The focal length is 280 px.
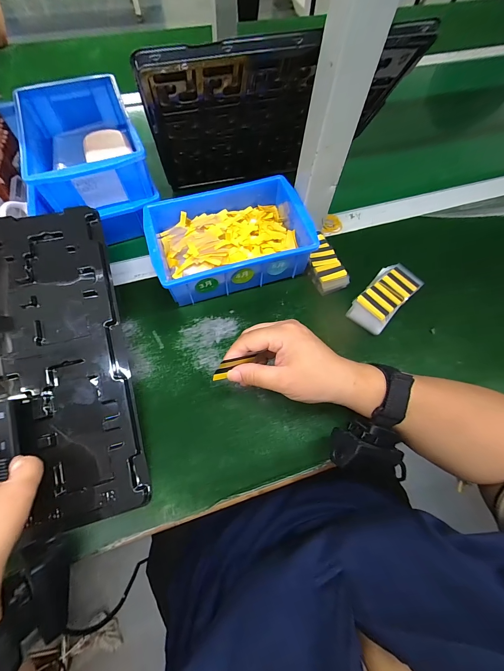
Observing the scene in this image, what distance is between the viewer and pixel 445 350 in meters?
0.353

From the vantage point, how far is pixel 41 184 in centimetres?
30.9

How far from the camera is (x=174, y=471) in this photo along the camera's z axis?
0.291 m

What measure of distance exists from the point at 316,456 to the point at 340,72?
0.357m

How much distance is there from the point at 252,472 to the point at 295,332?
157 millimetres

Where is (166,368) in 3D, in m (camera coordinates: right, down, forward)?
(-0.102, 0.039, 0.336)

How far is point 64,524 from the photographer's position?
25.2 centimetres

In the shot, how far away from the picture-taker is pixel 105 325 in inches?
11.78

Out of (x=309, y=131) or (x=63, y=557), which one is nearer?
(x=63, y=557)

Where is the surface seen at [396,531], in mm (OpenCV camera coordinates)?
(110, 150, 215)

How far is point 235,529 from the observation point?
30.9 cm

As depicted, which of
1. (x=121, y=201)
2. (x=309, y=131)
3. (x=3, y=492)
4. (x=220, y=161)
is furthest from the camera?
(x=220, y=161)

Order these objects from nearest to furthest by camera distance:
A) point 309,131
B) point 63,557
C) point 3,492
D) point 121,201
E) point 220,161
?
point 3,492 → point 63,557 → point 309,131 → point 121,201 → point 220,161

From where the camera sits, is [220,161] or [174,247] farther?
[220,161]

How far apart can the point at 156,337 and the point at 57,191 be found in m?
0.198

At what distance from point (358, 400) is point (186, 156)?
393 mm

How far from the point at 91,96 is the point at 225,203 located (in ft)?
0.817

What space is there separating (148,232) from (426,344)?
0.372 meters

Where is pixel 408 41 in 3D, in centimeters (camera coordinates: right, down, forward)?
(15.5, -29.1, 27.9)

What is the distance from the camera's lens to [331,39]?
24.0 cm

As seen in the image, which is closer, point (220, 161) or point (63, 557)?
point (63, 557)

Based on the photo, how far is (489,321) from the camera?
0.359 meters

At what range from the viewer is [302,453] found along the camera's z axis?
11.75 inches
